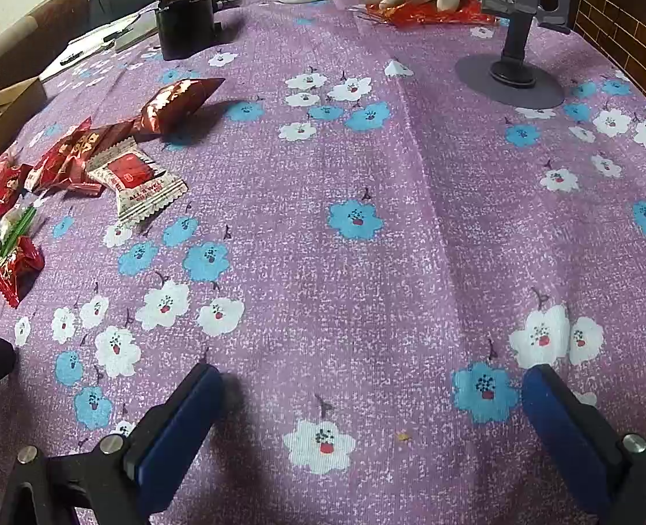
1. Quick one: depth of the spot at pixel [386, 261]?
133 millimetres
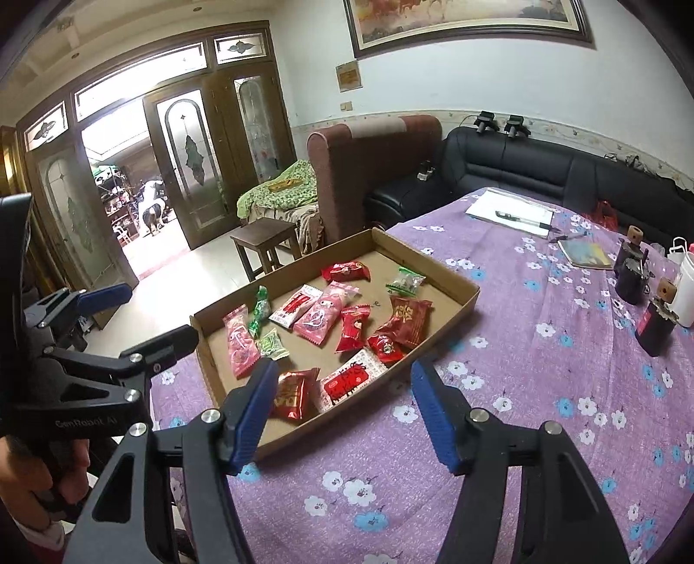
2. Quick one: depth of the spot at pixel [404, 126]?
1362 millimetres
